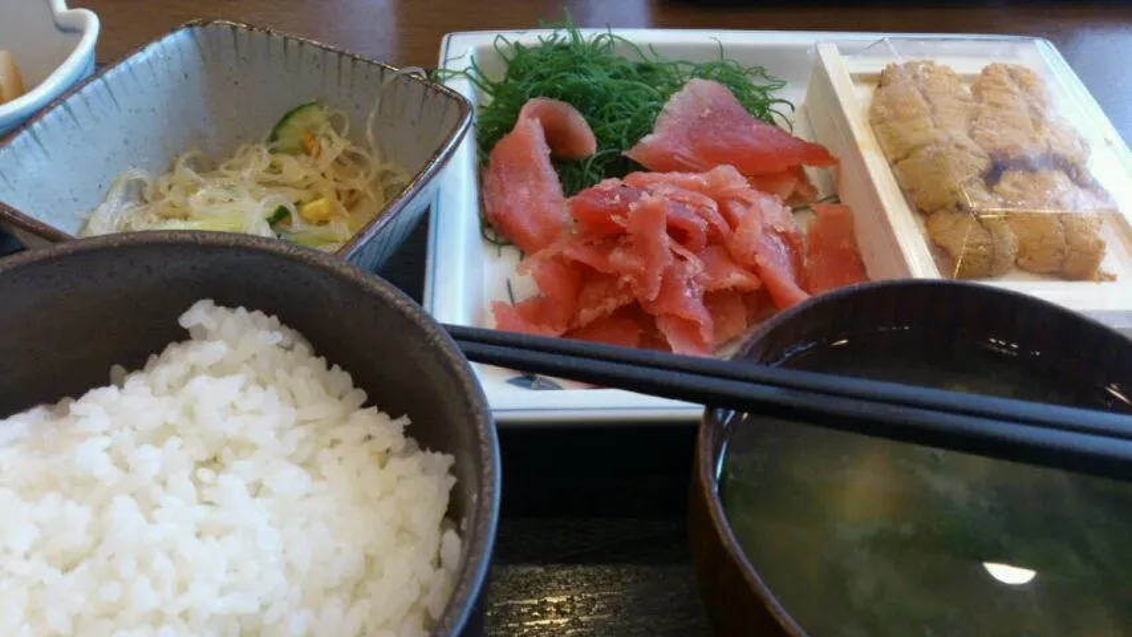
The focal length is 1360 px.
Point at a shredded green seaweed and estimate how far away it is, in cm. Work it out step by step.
Pixel: (604, 93)
Opposite edges: (442, 77), (784, 85)
Size in pixels = √((784 - 442)² + (85 - 77)²) = 342 px
Real size ≈ 12.0 cm
Distance from the camera = focal length · real size / size in pixels = 1360 · 12.0 / 342 = 47.7 cm
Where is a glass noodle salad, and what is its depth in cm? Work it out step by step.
Pixel: (263, 187)
Opposite edges: (90, 214), (401, 169)
Size in pixels = √((401 - 90)² + (214 - 169)²) = 314 px
Real size ≈ 9.6 cm
Distance from the camera = focal length · real size / size in pixels = 1360 · 9.6 / 314 = 41.6 cm
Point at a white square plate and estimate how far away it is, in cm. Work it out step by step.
Pixel: (493, 268)
Opposite edges: (477, 372), (723, 33)
Size in pixels = √((723 - 477)² + (372 - 33)²) = 419 px
Real size ≈ 12.7 cm
Distance from the camera = focal length · real size / size in pixels = 1360 · 12.7 / 419 = 41.2 cm
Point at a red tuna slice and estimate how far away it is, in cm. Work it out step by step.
Pixel: (721, 137)
Opposite edges: (654, 129), (835, 158)
Size in pixels = √((835 - 654)² + (158 - 129)²) = 183 px
Real size ≈ 6.1 cm
Distance from the camera = focal length · real size / size in pixels = 1360 · 6.1 / 183 = 45.3 cm
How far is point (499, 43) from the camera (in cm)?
48.9
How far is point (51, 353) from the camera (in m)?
0.308
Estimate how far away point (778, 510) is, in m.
0.311
